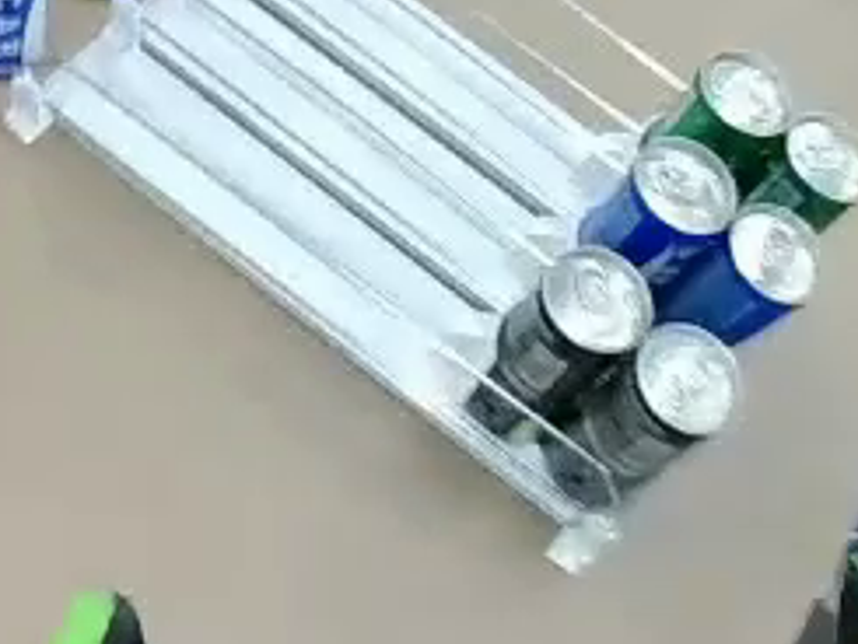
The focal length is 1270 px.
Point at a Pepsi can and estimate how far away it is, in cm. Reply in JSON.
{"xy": [754, 278], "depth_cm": 56.0}
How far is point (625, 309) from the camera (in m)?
0.55
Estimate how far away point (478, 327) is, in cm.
66.5
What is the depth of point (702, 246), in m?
0.57
